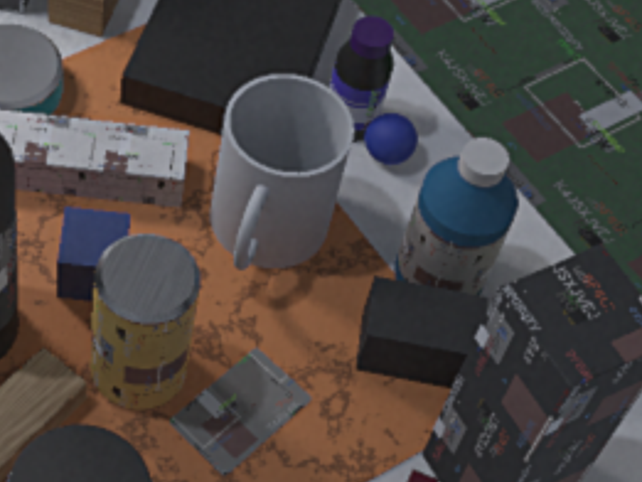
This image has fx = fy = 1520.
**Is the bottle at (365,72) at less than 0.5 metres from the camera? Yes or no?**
no

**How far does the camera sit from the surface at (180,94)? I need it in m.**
1.131 metres

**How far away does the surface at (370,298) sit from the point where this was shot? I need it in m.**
1.050 metres

